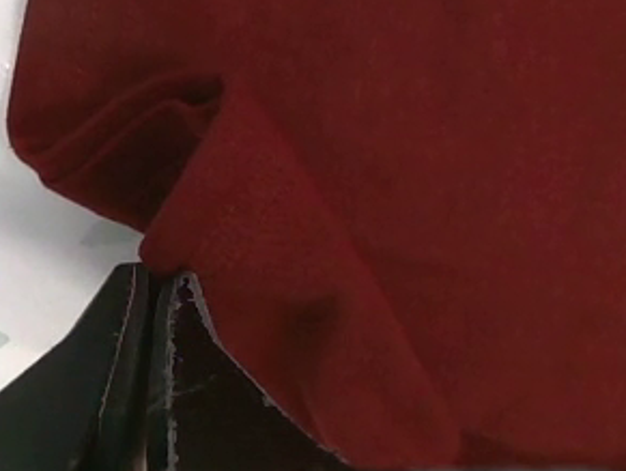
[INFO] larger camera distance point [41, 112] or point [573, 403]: point [573, 403]
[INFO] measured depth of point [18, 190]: 0.18m
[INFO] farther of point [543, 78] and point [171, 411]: point [543, 78]
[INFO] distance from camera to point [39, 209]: 0.18m
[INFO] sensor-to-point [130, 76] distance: 0.18m
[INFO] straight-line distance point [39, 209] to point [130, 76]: 0.04m
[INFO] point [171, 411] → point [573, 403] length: 0.19m
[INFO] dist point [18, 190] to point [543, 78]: 0.13m
